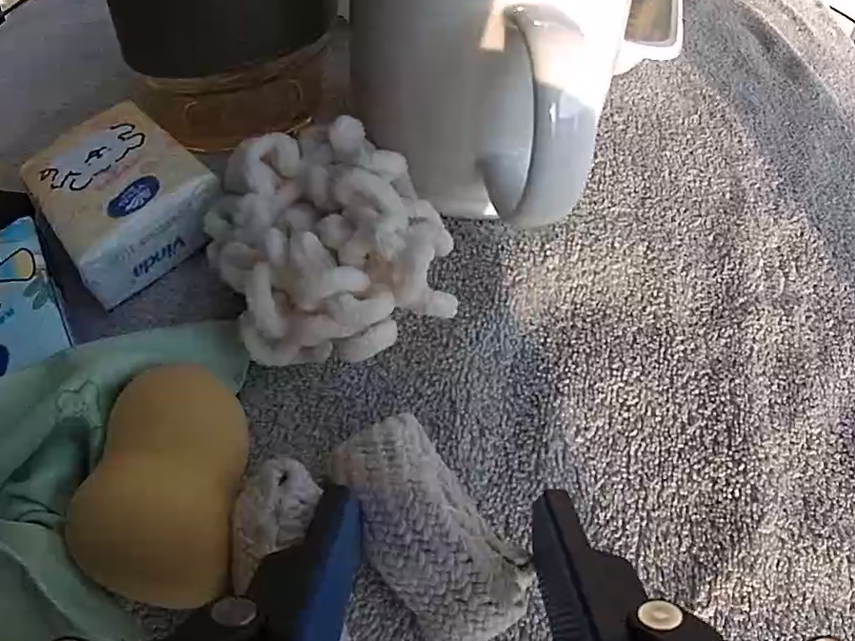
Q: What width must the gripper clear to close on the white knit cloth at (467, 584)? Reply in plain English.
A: 27 millimeters wide.
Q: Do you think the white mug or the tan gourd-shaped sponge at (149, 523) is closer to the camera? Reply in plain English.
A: The tan gourd-shaped sponge.
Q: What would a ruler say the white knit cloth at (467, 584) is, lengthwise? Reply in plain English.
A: Approximately 56 millimeters.
